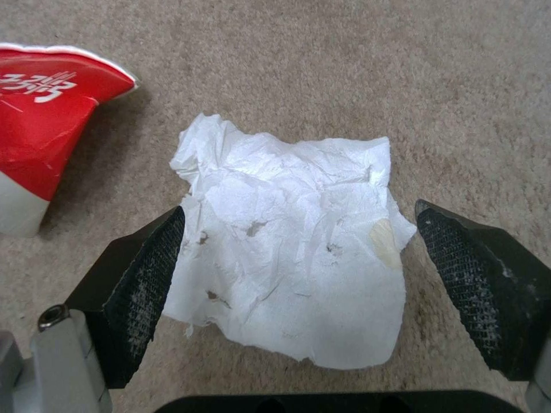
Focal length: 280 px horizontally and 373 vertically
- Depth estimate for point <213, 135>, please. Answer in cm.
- 16.2 centimetres, roughly.
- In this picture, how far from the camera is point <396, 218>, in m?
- It's roughly 0.167 metres from the lens.
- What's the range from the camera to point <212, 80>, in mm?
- About 209 millimetres.
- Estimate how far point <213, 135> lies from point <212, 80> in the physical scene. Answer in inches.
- My estimate is 2.5 inches.
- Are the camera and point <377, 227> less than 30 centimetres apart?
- yes
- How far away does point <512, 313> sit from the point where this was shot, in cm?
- It's roughly 7.8 centimetres from the lens.
